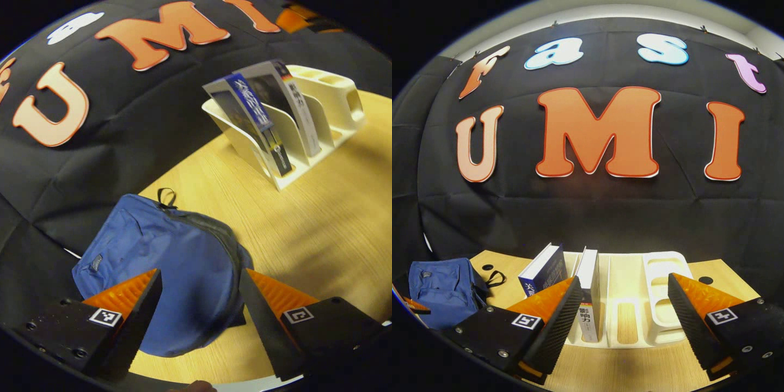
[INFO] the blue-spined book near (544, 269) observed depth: 11 inches
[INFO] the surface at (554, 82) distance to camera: 17 inches
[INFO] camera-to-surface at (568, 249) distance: 24 inches
